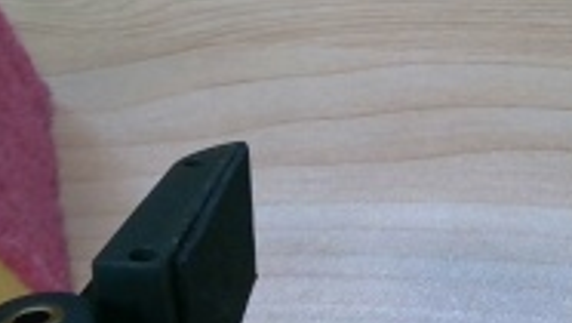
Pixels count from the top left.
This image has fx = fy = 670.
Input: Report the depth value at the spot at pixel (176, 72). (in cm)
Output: ~19.0 cm.
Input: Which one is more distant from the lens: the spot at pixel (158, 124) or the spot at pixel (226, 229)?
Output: The spot at pixel (158, 124).
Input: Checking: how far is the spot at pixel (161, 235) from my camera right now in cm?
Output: ~7.5 cm.
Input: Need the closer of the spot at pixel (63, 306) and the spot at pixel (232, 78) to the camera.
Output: The spot at pixel (63, 306).
